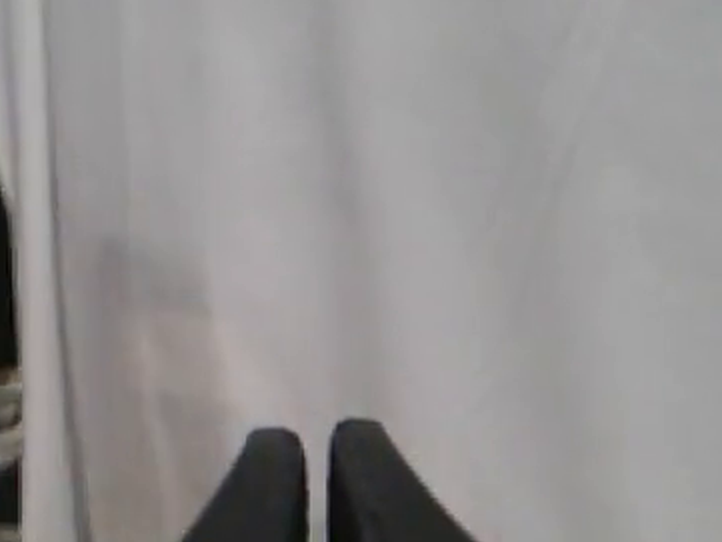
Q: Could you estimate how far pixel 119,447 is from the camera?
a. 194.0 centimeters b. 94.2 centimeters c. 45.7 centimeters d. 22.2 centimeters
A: b
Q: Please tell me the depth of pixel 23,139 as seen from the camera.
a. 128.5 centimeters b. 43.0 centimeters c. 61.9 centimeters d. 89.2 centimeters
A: d
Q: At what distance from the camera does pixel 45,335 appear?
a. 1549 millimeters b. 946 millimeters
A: b
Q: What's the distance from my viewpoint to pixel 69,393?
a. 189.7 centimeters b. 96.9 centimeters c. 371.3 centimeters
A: b
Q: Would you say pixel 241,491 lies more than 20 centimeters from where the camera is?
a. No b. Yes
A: a
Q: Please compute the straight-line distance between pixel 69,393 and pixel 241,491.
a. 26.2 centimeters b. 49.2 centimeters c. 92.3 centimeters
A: c
